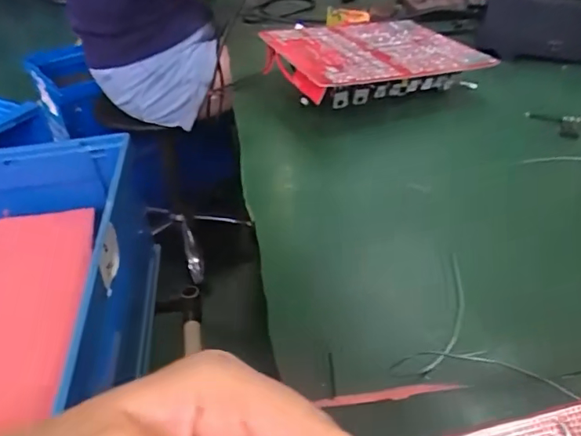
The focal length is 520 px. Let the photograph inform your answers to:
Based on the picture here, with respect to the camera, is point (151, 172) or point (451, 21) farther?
point (151, 172)

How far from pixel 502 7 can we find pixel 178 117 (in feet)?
2.407

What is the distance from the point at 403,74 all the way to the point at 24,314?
0.704m

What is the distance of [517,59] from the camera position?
0.616 m

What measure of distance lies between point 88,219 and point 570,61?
2.324 ft

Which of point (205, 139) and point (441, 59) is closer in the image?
point (441, 59)

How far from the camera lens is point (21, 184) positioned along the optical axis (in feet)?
2.655

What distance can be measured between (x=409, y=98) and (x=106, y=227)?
383 millimetres

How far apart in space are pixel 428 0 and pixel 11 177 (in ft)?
2.291

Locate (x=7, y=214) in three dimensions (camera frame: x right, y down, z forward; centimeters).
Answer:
(-43.7, -0.5, 79.9)

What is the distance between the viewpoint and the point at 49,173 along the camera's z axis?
80.8cm

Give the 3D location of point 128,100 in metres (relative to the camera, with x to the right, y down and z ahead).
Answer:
(-0.355, -0.258, 1.137)

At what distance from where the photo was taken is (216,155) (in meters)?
1.441

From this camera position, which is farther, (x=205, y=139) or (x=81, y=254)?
(x=205, y=139)

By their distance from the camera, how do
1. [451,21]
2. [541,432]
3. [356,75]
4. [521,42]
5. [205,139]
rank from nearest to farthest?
[541,432], [356,75], [521,42], [451,21], [205,139]

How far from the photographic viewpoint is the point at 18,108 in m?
1.185

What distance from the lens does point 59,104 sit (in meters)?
1.468

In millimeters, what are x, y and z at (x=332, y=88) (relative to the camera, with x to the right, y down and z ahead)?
(38, -119, 475)

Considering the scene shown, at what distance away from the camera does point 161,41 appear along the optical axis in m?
1.066

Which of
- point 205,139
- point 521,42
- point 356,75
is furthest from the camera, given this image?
point 205,139

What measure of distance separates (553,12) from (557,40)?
37 millimetres

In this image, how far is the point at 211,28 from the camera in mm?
1134

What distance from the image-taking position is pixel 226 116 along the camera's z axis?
1296mm
